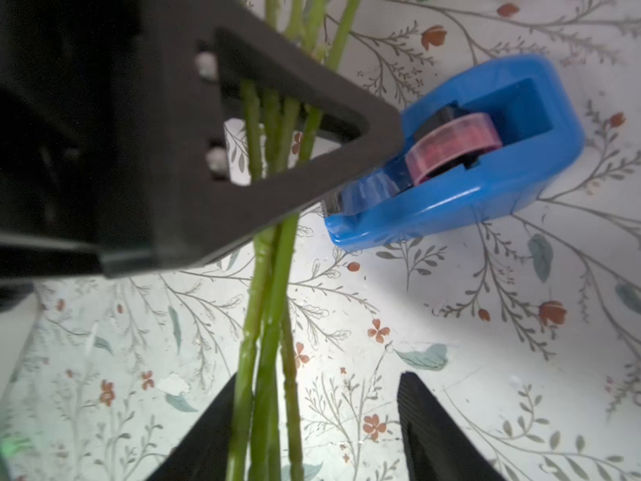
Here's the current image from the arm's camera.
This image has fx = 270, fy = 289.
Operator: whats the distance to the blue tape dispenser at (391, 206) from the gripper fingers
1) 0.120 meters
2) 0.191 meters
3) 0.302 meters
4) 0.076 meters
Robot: 4
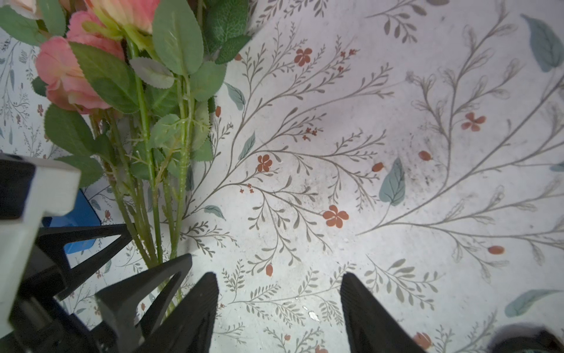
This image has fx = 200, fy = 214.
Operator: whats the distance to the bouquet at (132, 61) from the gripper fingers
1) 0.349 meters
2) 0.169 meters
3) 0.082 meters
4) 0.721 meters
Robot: 2
